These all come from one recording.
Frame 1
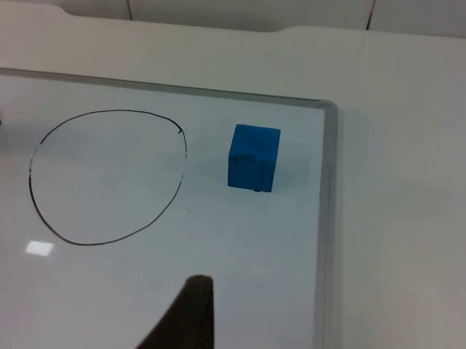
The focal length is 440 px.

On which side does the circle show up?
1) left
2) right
1
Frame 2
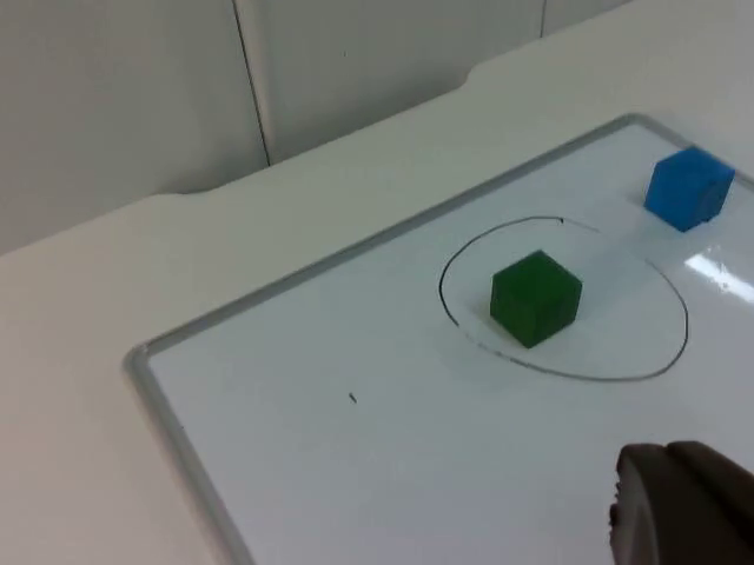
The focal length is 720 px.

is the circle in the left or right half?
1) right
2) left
1
